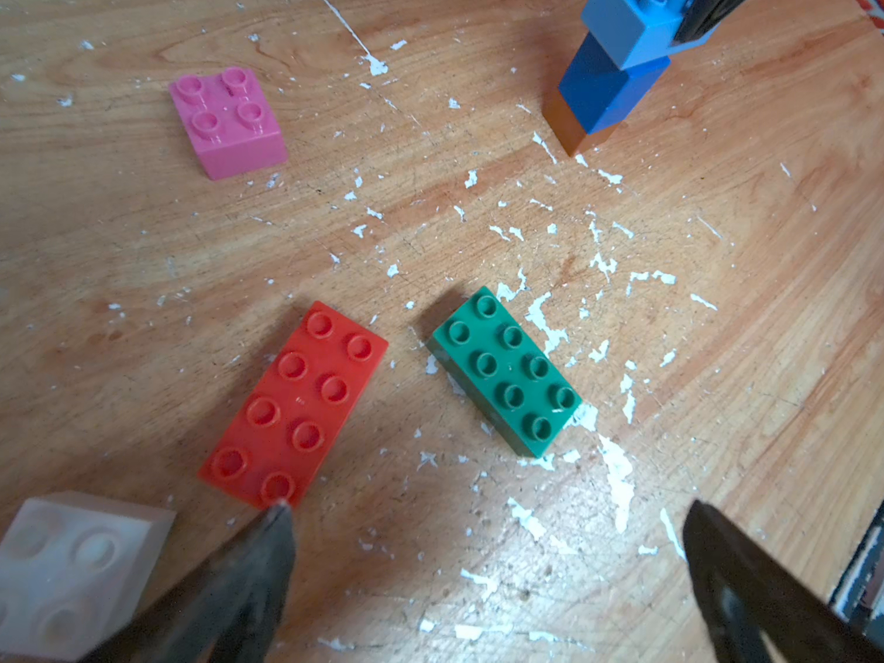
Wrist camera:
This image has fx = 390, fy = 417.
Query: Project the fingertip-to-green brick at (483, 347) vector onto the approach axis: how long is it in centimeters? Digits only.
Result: 7.6
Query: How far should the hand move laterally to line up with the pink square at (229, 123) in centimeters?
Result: 10.2 left
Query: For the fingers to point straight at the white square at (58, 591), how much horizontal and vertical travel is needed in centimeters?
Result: 11.7 left, then 2.8 down
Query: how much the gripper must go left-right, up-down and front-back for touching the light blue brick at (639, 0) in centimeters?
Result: 6.5 right, then 11.8 up, then 13.6 forward
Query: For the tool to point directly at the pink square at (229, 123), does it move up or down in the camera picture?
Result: up
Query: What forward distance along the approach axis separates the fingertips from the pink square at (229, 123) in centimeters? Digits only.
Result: 10.9
